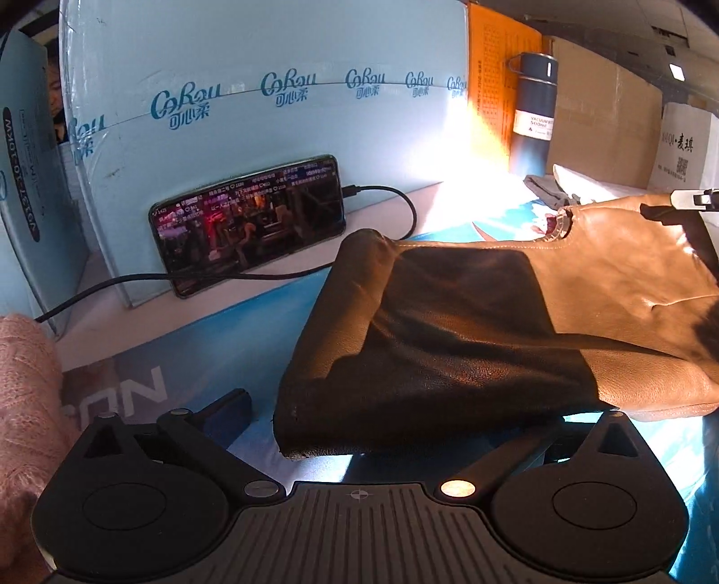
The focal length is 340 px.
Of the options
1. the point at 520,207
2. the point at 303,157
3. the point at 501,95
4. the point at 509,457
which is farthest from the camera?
the point at 501,95

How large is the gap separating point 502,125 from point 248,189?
17.22 inches

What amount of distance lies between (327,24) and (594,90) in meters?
0.548

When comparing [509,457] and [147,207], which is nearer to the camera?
[509,457]

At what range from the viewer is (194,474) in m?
0.060

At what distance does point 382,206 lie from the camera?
355 mm

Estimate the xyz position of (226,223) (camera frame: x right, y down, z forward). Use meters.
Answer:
(-0.099, -0.063, 0.227)

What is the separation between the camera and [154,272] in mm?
210

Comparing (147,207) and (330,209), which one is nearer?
(147,207)

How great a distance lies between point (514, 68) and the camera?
1.258 ft

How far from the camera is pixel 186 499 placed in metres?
0.052

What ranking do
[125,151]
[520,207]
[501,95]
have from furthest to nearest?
[501,95] → [520,207] → [125,151]

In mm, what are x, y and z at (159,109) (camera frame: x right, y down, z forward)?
(-133, -132, 163)

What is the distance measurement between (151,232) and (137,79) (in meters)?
0.110

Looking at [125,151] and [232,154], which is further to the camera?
[232,154]

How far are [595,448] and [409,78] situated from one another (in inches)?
14.66

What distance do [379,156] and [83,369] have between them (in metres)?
0.327

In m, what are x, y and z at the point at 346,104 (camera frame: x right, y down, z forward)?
(-0.014, -0.187, 0.265)

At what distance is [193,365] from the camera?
0.565ft

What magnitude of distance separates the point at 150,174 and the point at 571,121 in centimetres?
65.4

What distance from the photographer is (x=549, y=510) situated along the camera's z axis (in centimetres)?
4.8

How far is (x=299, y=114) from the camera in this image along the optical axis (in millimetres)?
239

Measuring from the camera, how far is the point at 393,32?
25.6cm
